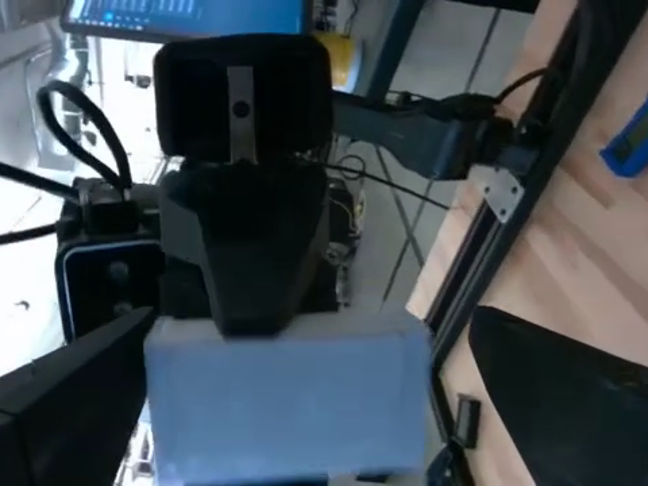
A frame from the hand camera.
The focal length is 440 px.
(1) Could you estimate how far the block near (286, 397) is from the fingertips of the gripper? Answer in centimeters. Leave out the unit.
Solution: 2.4
